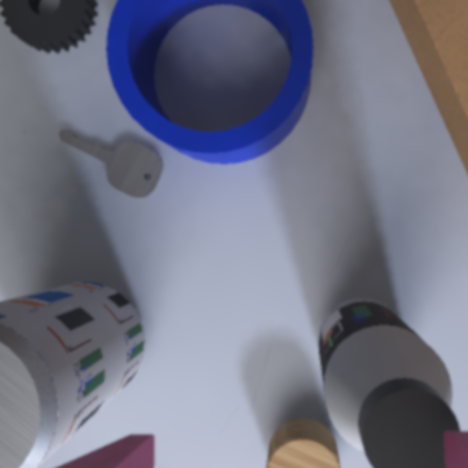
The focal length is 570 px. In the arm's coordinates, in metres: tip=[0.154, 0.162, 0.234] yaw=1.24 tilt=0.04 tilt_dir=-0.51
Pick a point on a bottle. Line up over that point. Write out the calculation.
Bottle: pixel (387, 391)
Spot straight below the gripper: (299, 339)
Gap right in the picture: about 0.026 m
Gap up in the picture: about 0.012 m (measured parallel to the ground, though from here the point appears below the landing spot)
Picture right, in the arm's axes = (cos(yaw), sin(yaw)) = (cos(1.24), sin(1.24)) = (0.325, 0.946)
Picture up, in the arm's axes = (-sin(yaw), cos(yaw)) = (-0.946, 0.325)
Move = gap right * picture right + gap up * picture up = 0.026 * (0.325, 0.946) + 0.012 * (-0.946, 0.325) = (-0.003, 0.028) m
Goal = tip + move = (0.154, 0.162) + (-0.003, 0.028) = (0.151, 0.190) m
Length of the move = sqrt((-0.003)^2 + 0.028^2) = 0.028 m
Lined up to begin with (within 0.02 m)? 0.028 >= 0.02, so no
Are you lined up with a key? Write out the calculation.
Key: pixel (124, 165)
Spot straight below the gripper: (299, 339)
Gap right in the picture: about -0.095 m
Gap up in the picture: about 0.097 m
Picture right, in the arm's axes = (cos(yaw), sin(yaw)) = (cos(1.24), sin(1.24)) = (0.325, 0.946)
Picture up, in the arm's axes = (-sin(yaw), cos(yaw)) = (-0.946, 0.325)
Move = gap right * picture right + gap up * picture up = -0.095 * (0.325, 0.946) + 0.097 * (-0.946, 0.325) = (-0.123, -0.058) m
Goal = tip + move = (0.154, 0.162) + (-0.123, -0.058) = (0.031, 0.104) m
Length of the move = sqrt((-0.123)^2 + (-0.058)^2) = 0.136 m
Lined up (within 0.02 m)? 0.136 >= 0.02, so no
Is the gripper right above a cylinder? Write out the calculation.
Cylinder: pixel (302, 465)
Spot straight below the gripper: (299, 339)
Gap right in the picture: about 0.000 m
Gap up in the picture: about -0.058 m
Picture right, in the arm's axes = (cos(yaw), sin(yaw)) = (cos(1.24), sin(1.24)) = (0.325, 0.946)
Picture up, in the arm's axes = (-sin(yaw), cos(yaw)) = (-0.946, 0.325)
Move = gap right * picture right + gap up * picture up = 0.000 * (0.325, 0.946) + (-0.058) * (-0.946, 0.325) = (0.055, -0.019) m
Goal = tip + move = (0.154, 0.162) + (0.055, -0.019) = (0.209, 0.143) m
Length of the move = sqrt(0.055^2 + (-0.019)^2) = 0.058 m
Lined up (within 0.02 m)? 0.058 >= 0.02, so no
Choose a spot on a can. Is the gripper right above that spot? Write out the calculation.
Can: pixel (12, 384)
Spot straight below the gripper: (299, 339)
Gap right in the picture: about -0.099 m
Gap up in the picture: about 0.010 m (measured parallel to the ground, though from here the point appears below the landing spot)
Picture right, in the arm's axes = (cos(yaw), sin(yaw)) = (cos(1.24), sin(1.24)) = (0.325, 0.946)
Picture up, in the arm's axes = (-sin(yaw), cos(yaw)) = (-0.946, 0.325)
Move = gap right * picture right + gap up * picture up = -0.099 * (0.325, 0.946) + 0.010 * (-0.946, 0.325) = (-0.042, -0.090) m
Goal = tip + move = (0.154, 0.162) + (-0.042, -0.090) = (0.112, 0.072) m
Length of the move = sqrt((-0.042)^2 + (-0.090)^2) = 0.099 m
Lined up (within 0.02 m)? 0.099 >= 0.02, so no
